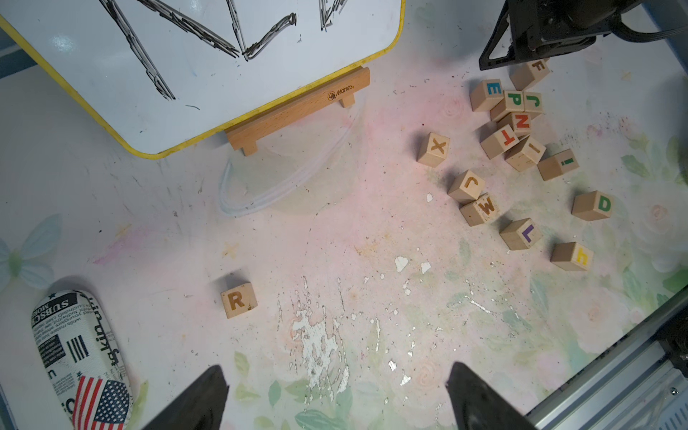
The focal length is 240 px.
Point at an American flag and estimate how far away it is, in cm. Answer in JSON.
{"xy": [101, 400], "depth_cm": 25.2}
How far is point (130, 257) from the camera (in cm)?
30.2
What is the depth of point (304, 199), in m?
0.330
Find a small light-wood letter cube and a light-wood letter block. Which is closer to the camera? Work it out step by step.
Small light-wood letter cube: pixel (469, 184), depth ≈ 32.5 cm
Light-wood letter block: pixel (240, 300), depth ≈ 28.0 cm
Compare the depths: 28.0 < 32.5
Closer: light-wood letter block
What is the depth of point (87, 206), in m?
0.304
